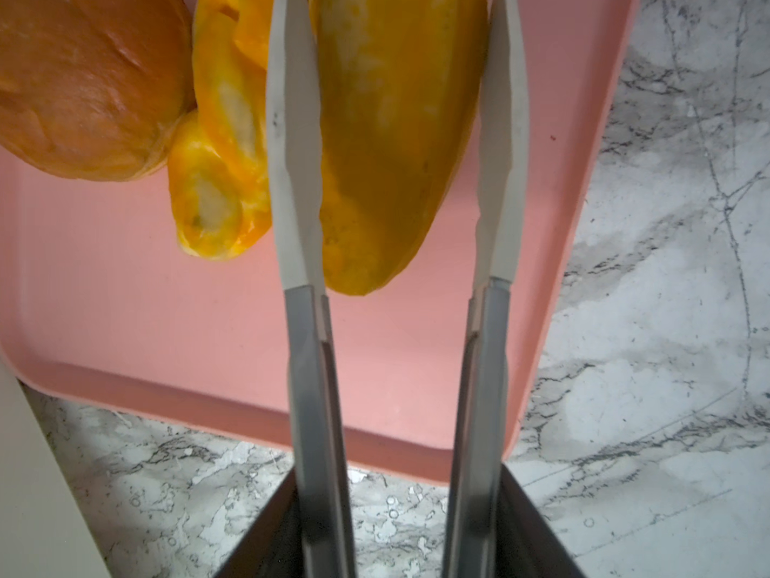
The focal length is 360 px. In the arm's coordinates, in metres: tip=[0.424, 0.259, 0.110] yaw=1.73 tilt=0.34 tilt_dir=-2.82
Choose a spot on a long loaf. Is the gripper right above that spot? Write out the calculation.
Long loaf: pixel (394, 134)
Where the gripper would land: (410, 357)
Gap right in the picture ≈ -0.003 m
Gap up in the picture ≈ 0.088 m
Picture right, in the arm's axes = (cos(yaw), sin(yaw)) = (cos(1.73), sin(1.73)) = (-0.159, 0.987)
Picture up, in the arm's axes = (-sin(yaw), cos(yaw)) = (-0.987, -0.159)
Move = gap right · picture right + gap up · picture up = -0.003 · (-0.159, 0.987) + 0.088 · (-0.987, -0.159) = (-0.086, -0.017) m
Goal = tip + move = (0.424, 0.259) + (-0.086, -0.017) = (0.338, 0.242) m
Length of the move = √((-0.086)² + (-0.017)²) = 0.088 m
Lined up (within 0.02 m)? 0.088 ≥ 0.02, so no
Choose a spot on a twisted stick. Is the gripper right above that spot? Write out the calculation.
Twisted stick: pixel (221, 134)
Where the gripper would land: (410, 357)
Gap right in the picture ≈ -0.074 m
Gap up in the picture ≈ 0.097 m
Picture right, in the arm's axes = (cos(yaw), sin(yaw)) = (cos(1.73), sin(1.73)) = (-0.159, 0.987)
Picture up, in the arm's axes = (-sin(yaw), cos(yaw)) = (-0.987, -0.159)
Move = gap right · picture right + gap up · picture up = -0.074 · (-0.159, 0.987) + 0.097 · (-0.987, -0.159) = (-0.084, -0.088) m
Goal = tip + move = (0.424, 0.259) + (-0.084, -0.088) = (0.340, 0.171) m
Length of the move = √((-0.084)² + (-0.088)²) = 0.122 m
Lined up (within 0.02 m)? 0.122 ≥ 0.02, so no
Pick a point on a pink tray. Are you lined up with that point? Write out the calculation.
Pink tray: pixel (125, 303)
Where the gripper would land: (410, 357)
Gap right in the picture ≈ -0.148 m
Gap up in the picture ≈ 0.026 m
Picture right, in the arm's axes = (cos(yaw), sin(yaw)) = (cos(1.73), sin(1.73)) = (-0.159, 0.987)
Picture up, in the arm's axes = (-sin(yaw), cos(yaw)) = (-0.987, -0.159)
Move = gap right · picture right + gap up · picture up = -0.148 · (-0.159, 0.987) + 0.026 · (-0.987, -0.159) = (-0.002, -0.150) m
Goal = tip + move = (0.424, 0.259) + (-0.002, -0.150) = (0.422, 0.109) m
Length of the move = √((-0.002)² + (-0.150)²) = 0.150 m
Lined up (within 0.02 m)? 0.150 ≥ 0.02, so no
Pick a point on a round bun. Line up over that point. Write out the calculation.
Round bun: pixel (63, 67)
Where the gripper would land: (410, 357)
Gap right in the picture ≈ -0.118 m
Gap up in the picture ≈ 0.114 m
Picture right, in the arm's axes = (cos(yaw), sin(yaw)) = (cos(1.73), sin(1.73)) = (-0.159, 0.987)
Picture up, in the arm's axes = (-sin(yaw), cos(yaw)) = (-0.987, -0.159)
Move = gap right · picture right + gap up · picture up = -0.118 · (-0.159, 0.987) + 0.114 · (-0.987, -0.159) = (-0.094, -0.135) m
Goal = tip + move = (0.424, 0.259) + (-0.094, -0.135) = (0.330, 0.124) m
Length of the move = √((-0.094)² + (-0.135)²) = 0.165 m
Lined up before the move (within 0.02 m)? 0.165 ≥ 0.02, so no
